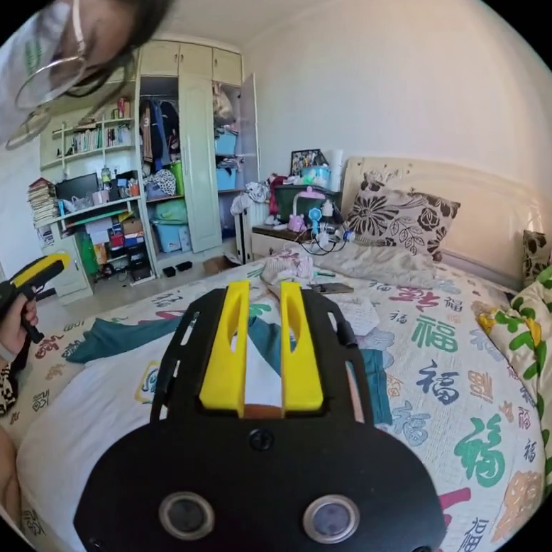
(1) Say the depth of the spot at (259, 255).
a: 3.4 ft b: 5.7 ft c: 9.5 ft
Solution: b
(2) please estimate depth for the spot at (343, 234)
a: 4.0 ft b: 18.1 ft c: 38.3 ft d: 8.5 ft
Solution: a
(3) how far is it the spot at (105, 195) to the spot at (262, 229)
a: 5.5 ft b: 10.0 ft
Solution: a
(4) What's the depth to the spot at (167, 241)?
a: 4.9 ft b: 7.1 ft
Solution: b
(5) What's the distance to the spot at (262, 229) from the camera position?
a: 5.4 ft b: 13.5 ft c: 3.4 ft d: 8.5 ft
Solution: a
